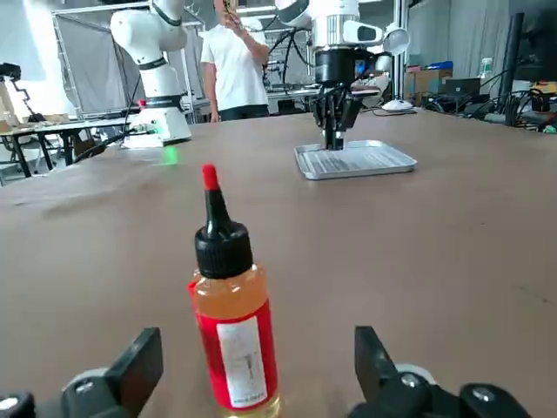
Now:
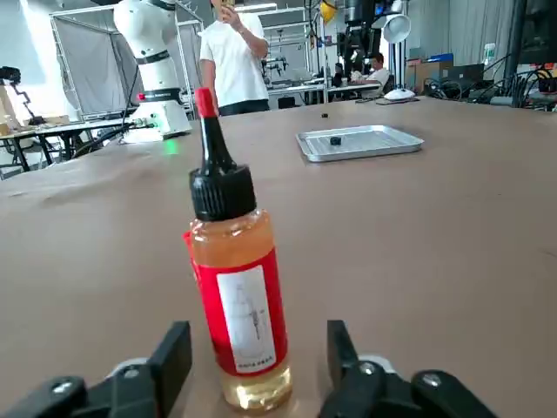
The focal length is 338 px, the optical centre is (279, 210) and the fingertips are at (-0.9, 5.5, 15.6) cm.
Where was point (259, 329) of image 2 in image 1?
[253, 370]
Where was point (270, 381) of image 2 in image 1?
[261, 411]
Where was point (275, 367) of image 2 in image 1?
[266, 401]
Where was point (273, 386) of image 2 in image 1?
[264, 414]
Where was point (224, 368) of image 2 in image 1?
[220, 403]
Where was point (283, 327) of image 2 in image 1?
[274, 364]
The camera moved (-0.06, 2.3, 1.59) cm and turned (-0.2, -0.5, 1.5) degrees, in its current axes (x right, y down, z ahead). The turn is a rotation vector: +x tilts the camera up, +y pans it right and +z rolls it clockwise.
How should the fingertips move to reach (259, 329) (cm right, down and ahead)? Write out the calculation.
Same point in image 1: (253, 370)
Lens distortion: small
With the camera's turn undone = (253, 370) rotated by (0.2, 0.5, -1.5) degrees = (260, 369)
Shift in y = 369 − 329 = 40 px
Pixels from centre = 369 − 210 = 159 px
Depth = (focal length × move down − pixels from centre × move ahead) / shift = (338 × 2.3 − 159 × 1.59) / 40 = (777.4 − 252.81) / 40 = 524.59 / 40 = 13.1 cm
Right of the camera = (x − centre x) × depth / focal length = (259 − 279) × 13.1 / 338 = -0.8 cm
Down from the camera = (y − centre y) × depth / focal length = (329 − 210) × 13.1 / 338 = 4.6 cm
Offset = (right, down, depth) − fingertips = (-0.8, 4.6, 13.1) − (-0.9, 5.5, 15.6) = (0.1, -0.9, -2.5) cm
Between the fingers? maybe
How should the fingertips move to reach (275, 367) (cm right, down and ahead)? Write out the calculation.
Same point in image 1: (266, 401)
Lens distortion: small
With the camera's turn undone = (266, 401) rotated by (0.2, 0.5, -1.5) degrees = (274, 400)
Shift in y = 400 − 367 = 33 px
Pixels from centre = 400 − 210 = 190 px
Depth = (focal length × move down − pixels from centre × move ahead) / shift = (338 × 2.3 − 190 × 1.59) / 33 = (777.4 − 302.1) / 33 = 475.3 / 33 = 14.4 cm
Right of the camera = (x − centre x) × depth / focal length = (275 − 279) × 14.4 / 338 = -0.2 cm
Down from the camera = (y − centre y) × depth / focal length = (367 − 210) × 14.4 / 338 = 6.7 cm
Offset = (right, down, depth) − fingertips = (-0.2, 6.7, 14.4) − (-0.9, 5.5, 15.6) = (0.7, 1.2, -1.2) cm
Between the fingers? maybe
